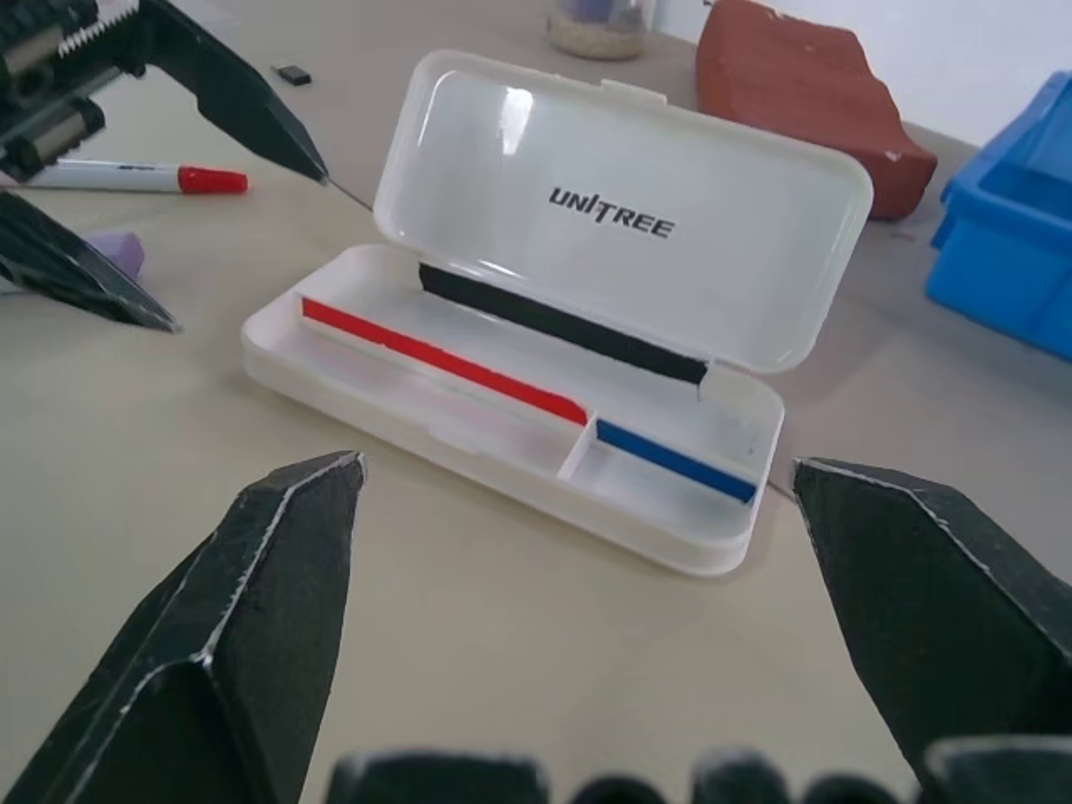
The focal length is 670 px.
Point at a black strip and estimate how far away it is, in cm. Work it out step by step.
Position in the image: (456, 288)
Endpoints: (419, 274), (704, 376)
Size in the image = √((704 − 419)² + (376 − 274)²) = 303 px
True size ≈ 13.0 cm
Depth = focal length × true size / size in the image = 670 × 13.0 / 303 = 28.7 cm
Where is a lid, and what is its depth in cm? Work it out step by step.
Position in the image: (694, 233)
Endpoints: (396, 135), (839, 278)
Size in the image = √((839 − 396)² + (278 − 135)²) = 466 px
True size ≈ 19.3 cm
Depth = focal length × true size / size in the image = 670 × 19.3 / 466 = 27.7 cm
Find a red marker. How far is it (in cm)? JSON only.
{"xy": [191, 183], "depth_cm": 34.6}
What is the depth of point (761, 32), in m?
0.507
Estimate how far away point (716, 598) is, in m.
0.208
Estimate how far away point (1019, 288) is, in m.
0.314
